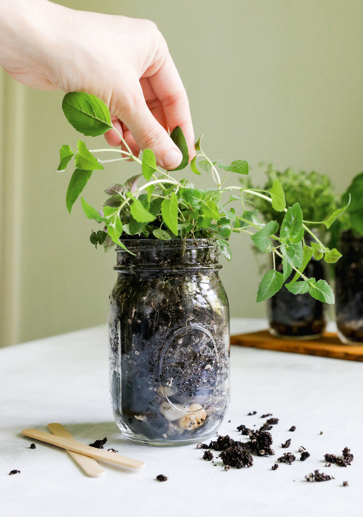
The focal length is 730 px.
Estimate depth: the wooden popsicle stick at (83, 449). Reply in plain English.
I'd say 18.3 in.

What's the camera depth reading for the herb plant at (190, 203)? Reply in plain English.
Roughly 17.7 in from the viewpoint.

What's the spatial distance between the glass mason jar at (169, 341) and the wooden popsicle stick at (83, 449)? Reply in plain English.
Around 3.5 in.

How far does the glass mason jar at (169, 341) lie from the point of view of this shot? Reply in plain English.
About 18.1 in from the camera.

